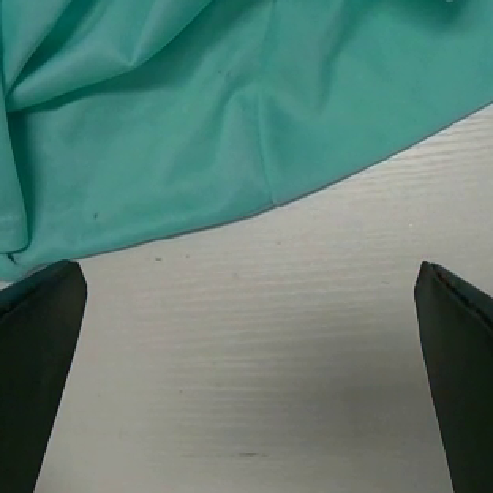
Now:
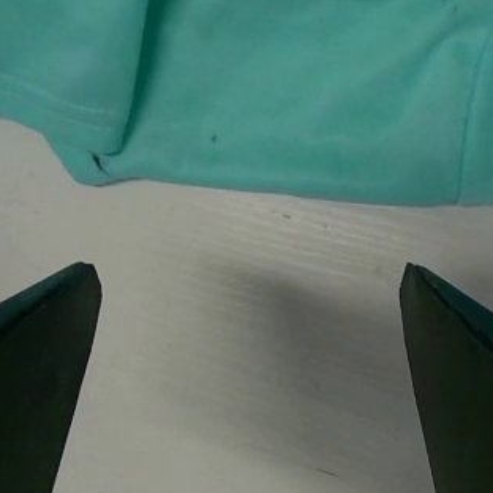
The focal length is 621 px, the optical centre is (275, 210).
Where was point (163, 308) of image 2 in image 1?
[87, 362]
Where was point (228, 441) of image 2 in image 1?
[166, 459]
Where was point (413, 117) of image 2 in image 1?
[225, 155]
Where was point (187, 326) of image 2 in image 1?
[109, 370]
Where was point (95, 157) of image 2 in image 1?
[10, 256]
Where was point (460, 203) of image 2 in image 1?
[276, 204]
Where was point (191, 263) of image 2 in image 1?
[100, 317]
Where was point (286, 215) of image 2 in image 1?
[160, 255]
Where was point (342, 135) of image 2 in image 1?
[181, 183]
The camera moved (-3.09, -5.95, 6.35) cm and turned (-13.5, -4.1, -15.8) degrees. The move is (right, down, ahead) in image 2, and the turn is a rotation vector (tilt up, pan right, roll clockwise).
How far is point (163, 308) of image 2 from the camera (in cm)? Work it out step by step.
Same point in image 1: (87, 362)
Lens distortion: small
Without the rotation = (87, 362) rotated by (13.5, 4.1, 15.8) degrees = (124, 165)
Disparity in y = 165 − 308 = -143 px
Pixels from centre = 165 − 210 = -45 px
Depth = (focal length × move down − pixels from centre × move ahead) / disparity = (621 × (-5.95) − (-45) × 6.35) / (-143) = (-3694.95 − (-285.75)) / (-143) = -3409.2 / (-143) = 23.8 cm
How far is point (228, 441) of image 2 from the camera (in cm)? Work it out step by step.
Same point in image 1: (166, 459)
Lens distortion: small
Without the rotation = (166, 459) rotated by (13.5, 4.1, 15.8) degrees = (176, 271)
Disparity in y = 271 − 441 = -170 px
Pixels from centre = 271 − 210 = 61 px
Depth = (focal length × move down − pixels from centre × move ahead) / disparity = (621 × (-5.95) − 61 × 6.35) / (-170) = (-3694.95 − 387.35) / (-170) = -4082.3 / (-170) = 24.0 cm
